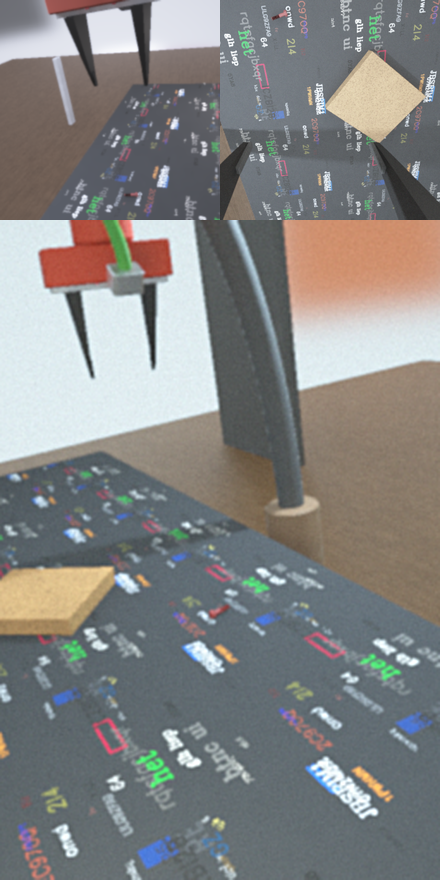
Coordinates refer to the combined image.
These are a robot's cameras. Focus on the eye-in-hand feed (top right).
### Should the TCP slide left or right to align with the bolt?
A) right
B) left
B)

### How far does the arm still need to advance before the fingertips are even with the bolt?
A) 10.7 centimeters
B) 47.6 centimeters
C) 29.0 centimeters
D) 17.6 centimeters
C)

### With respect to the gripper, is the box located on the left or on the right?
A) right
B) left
A)

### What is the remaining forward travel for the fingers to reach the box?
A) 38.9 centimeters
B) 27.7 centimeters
B)

